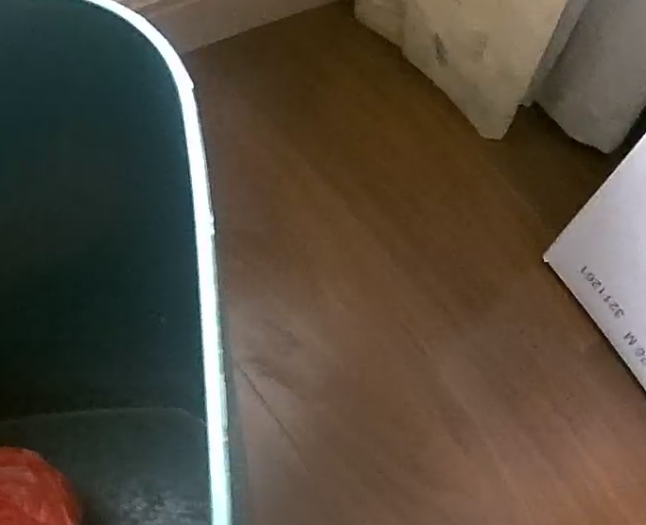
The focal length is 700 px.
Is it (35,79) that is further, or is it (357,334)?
(357,334)

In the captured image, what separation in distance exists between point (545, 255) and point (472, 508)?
214 mm

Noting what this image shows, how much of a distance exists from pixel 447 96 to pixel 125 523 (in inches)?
18.25

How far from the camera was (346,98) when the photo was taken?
0.602 meters

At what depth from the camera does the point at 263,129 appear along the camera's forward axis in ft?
1.867

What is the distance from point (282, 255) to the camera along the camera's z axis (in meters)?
0.514

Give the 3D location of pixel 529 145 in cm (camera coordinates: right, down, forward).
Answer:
(18.8, -11.0, 61.9)

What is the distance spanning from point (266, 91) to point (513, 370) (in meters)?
0.303

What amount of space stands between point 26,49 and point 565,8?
0.410 m

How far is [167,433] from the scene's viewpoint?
0.352 metres

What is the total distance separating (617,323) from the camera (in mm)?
510

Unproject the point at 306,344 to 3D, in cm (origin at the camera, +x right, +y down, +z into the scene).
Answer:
(-1.1, 5.6, 48.2)

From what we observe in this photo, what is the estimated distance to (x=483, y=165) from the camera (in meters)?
0.596

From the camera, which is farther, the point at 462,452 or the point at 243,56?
the point at 243,56

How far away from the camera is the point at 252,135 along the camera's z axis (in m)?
0.563

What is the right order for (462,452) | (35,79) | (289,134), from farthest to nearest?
(289,134) > (462,452) > (35,79)

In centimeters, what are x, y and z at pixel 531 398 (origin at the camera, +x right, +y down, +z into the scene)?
(15.5, 9.5, 49.6)

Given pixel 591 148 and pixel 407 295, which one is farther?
pixel 591 148

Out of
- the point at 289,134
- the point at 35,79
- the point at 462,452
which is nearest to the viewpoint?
the point at 35,79

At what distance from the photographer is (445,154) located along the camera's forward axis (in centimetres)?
59.3

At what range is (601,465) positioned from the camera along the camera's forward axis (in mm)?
481

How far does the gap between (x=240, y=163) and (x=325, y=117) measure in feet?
0.291

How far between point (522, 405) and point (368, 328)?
0.415ft
